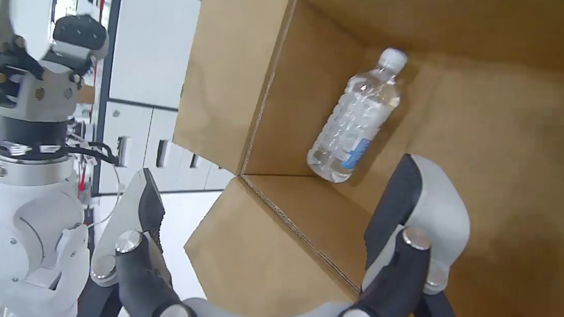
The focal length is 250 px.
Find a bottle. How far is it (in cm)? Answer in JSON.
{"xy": [369, 98], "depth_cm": 30.7}
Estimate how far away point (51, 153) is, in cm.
24.3
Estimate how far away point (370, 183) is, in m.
0.354
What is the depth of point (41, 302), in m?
0.268
